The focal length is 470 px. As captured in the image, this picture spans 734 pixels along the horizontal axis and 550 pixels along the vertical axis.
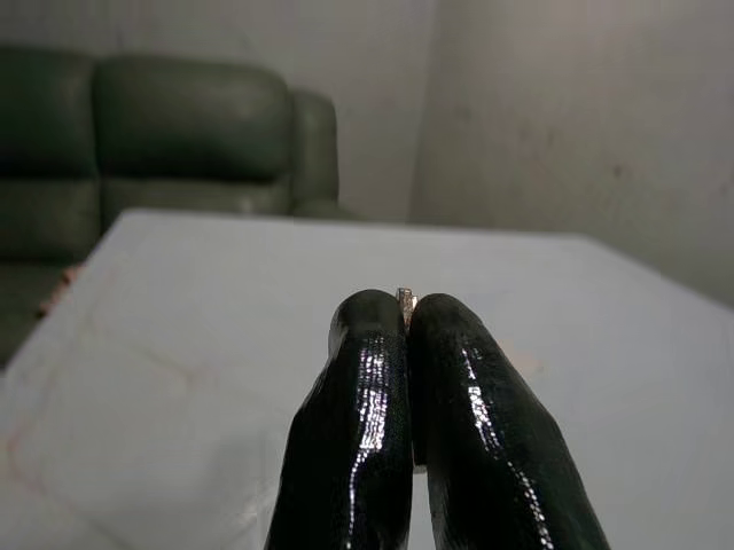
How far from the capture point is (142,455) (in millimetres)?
265

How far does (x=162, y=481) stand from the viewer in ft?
0.82

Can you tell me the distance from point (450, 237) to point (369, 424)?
0.80 m

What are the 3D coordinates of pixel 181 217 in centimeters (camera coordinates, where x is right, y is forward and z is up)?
(-33.5, 81.1, 9.3)

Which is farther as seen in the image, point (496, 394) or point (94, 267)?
point (94, 267)

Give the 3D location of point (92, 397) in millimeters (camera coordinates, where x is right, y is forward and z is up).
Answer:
(-185, 303, -84)

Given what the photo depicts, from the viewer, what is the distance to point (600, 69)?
93.8 centimetres

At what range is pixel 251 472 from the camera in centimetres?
26.5

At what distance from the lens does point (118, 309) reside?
16.03 inches

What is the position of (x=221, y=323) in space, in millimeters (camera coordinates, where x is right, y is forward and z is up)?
(-133, 409, -47)

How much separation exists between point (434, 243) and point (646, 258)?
40.7 cm

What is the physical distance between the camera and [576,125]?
999 mm

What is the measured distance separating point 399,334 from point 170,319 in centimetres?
37.5

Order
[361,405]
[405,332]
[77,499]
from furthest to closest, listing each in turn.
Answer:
[77,499]
[405,332]
[361,405]

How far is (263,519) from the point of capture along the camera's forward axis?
0.24m

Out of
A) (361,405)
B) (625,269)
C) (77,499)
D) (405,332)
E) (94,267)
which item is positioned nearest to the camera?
(361,405)

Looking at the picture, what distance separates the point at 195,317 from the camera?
41.2 centimetres

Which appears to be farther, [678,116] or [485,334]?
[678,116]

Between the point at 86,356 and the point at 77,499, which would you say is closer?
the point at 77,499

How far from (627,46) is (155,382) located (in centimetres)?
99.3

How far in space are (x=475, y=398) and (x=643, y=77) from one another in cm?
101.2

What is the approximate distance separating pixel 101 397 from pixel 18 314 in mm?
735

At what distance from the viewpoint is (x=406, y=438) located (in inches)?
2.47
